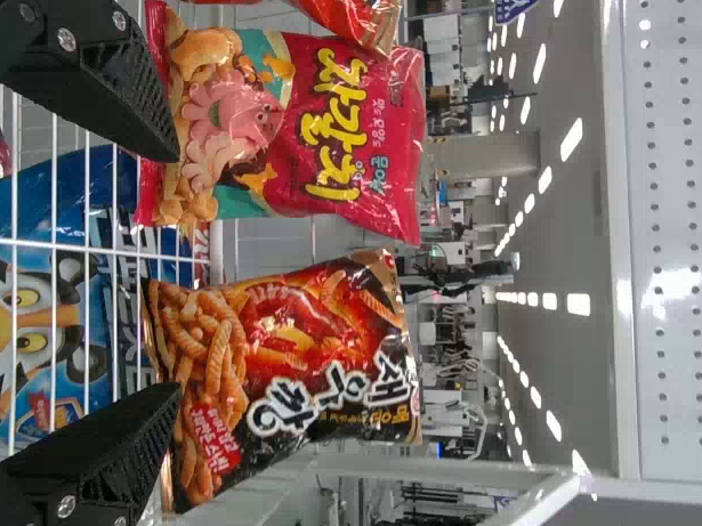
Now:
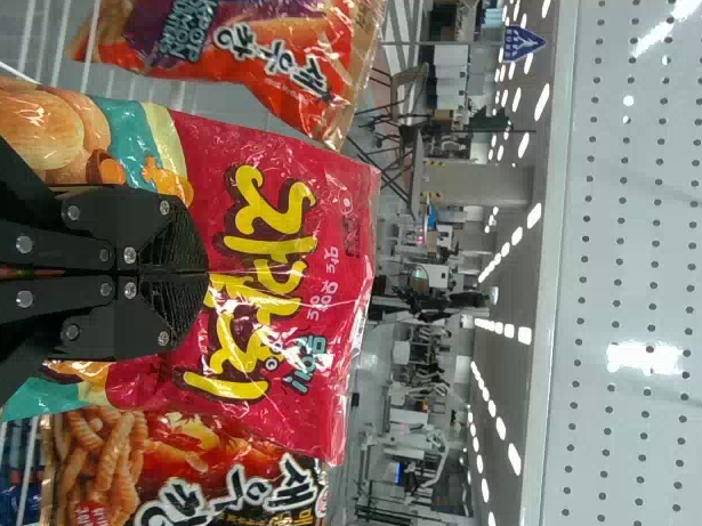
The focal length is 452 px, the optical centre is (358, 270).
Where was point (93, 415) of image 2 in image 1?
[192, 326]
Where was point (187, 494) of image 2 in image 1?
[292, 391]
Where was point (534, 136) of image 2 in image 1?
[536, 99]
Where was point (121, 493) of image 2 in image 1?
[231, 394]
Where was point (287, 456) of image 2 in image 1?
[379, 353]
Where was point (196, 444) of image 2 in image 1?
[293, 346]
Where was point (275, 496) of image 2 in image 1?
[374, 391]
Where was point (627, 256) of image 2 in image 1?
[693, 114]
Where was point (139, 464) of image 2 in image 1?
[243, 368]
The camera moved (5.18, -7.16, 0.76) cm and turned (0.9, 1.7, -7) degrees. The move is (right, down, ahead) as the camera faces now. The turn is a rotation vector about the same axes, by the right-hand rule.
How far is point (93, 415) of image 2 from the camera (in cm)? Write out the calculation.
Match in image 1: (192, 326)
Lens distortion: small
Corrected for the turn = (192, 326) rotated by (-0.9, -1.7, 7) degrees = (170, 312)
Disparity in y = 312 - 415 = -103 px
Pixels from centre = 312 - 270 = 42 px
Depth = (focal length * move down - pixels from centre * move ahead) / disparity = (452 * (-7.16) - 42 * 0.76) / (-103) = (-3236.32 - 31.92) / (-103) = -3268.24 / (-103) = 31.7 cm
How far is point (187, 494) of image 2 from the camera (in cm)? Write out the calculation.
Match in image 1: (292, 391)
Lens distortion: small
Corrected for the turn = (292, 391) rotated by (-0.9, -1.7, 7) degrees = (263, 389)
Disparity in y = 389 - 494 = -105 px
Pixels from centre = 389 - 270 = 119 px
Depth = (focal length * move down - pixels from centre * move ahead) / disparity = (452 * (-7.16) - 119 * 0.76) / (-105) = (-3236.32 - 90.44) / (-105) = -3326.76 / (-105) = 31.7 cm
